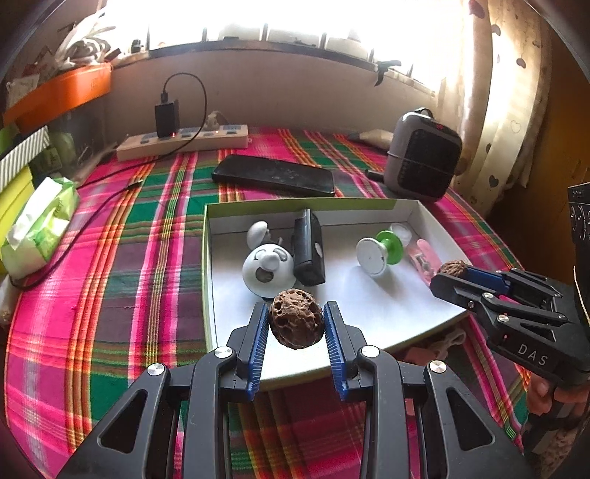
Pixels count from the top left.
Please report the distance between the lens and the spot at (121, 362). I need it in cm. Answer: I'd say 11.0 cm.
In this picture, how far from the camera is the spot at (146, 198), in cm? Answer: 23.5 cm.
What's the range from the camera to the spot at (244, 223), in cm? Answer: I'd say 20.5 cm.
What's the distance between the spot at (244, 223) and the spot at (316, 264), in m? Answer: Estimated: 0.081 m.
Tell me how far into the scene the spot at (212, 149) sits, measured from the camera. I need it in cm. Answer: 34.8 cm from the camera.
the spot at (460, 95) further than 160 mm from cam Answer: Yes.
